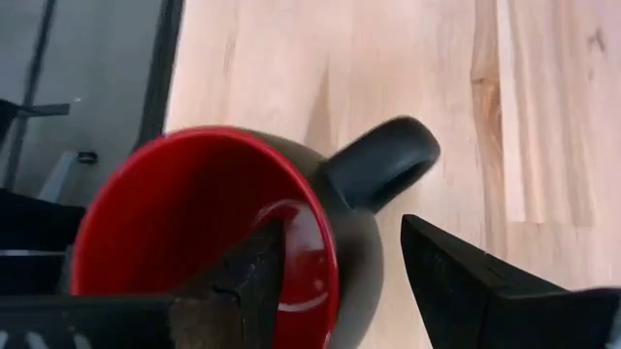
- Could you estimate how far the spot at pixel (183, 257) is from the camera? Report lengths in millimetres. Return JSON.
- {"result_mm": 140}
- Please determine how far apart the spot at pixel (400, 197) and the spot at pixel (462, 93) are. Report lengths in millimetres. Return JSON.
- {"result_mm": 73}
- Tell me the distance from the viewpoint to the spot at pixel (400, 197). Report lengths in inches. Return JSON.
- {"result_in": 7.3}
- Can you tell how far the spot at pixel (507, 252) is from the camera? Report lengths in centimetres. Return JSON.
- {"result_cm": 16.7}
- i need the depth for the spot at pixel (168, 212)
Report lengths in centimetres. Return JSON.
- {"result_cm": 12.8}
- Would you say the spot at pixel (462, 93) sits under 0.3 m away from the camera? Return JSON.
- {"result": true}
